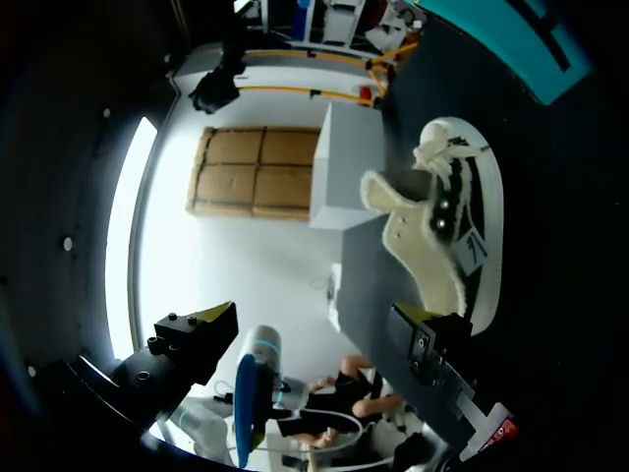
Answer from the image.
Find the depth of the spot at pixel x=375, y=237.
Around 49.6 centimeters.
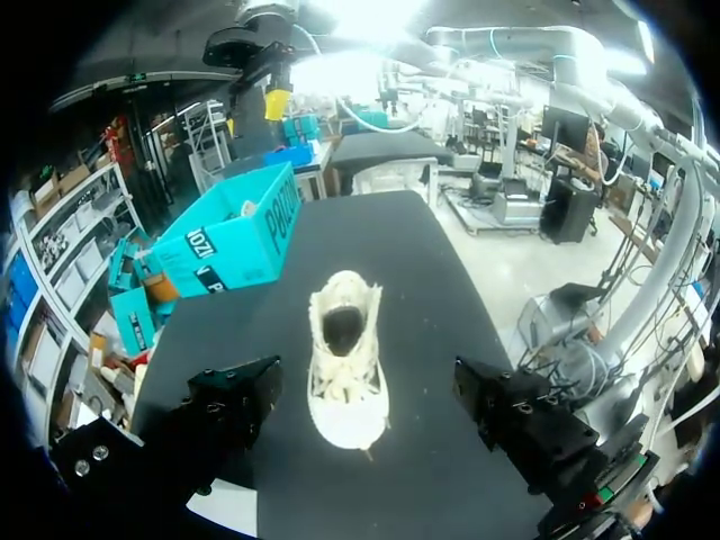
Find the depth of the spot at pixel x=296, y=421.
Around 26.1 centimeters.
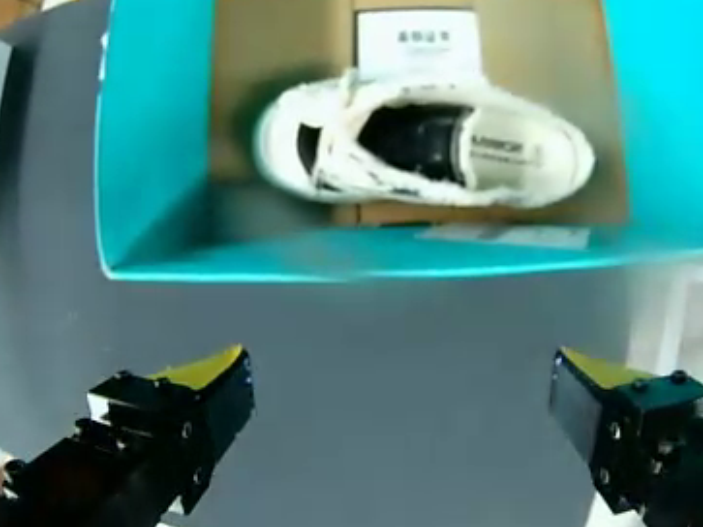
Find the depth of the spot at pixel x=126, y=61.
Around 21.7 centimeters.
